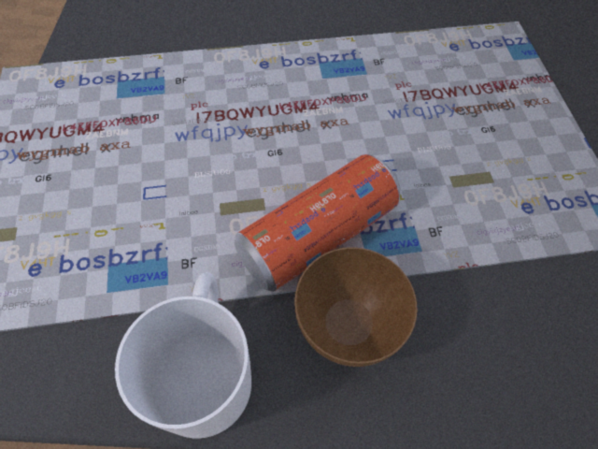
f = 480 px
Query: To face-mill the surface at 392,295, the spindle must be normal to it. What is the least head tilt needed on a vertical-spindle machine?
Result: 60°.
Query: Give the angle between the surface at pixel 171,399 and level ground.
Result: 0°.
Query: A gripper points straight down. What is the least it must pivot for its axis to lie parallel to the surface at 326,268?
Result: 20°.
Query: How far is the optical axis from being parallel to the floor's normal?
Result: 30°.
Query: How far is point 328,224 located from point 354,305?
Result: 7 centimetres.
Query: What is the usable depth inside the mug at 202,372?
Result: 7 centimetres.
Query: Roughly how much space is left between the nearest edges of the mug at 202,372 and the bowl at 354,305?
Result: 4 centimetres.
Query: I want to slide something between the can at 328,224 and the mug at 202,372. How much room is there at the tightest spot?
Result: 3 centimetres.
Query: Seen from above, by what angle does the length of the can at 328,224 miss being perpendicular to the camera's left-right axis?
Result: 51°.
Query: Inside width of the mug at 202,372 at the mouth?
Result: 7 centimetres.
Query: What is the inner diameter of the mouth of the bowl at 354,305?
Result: 8 centimetres.
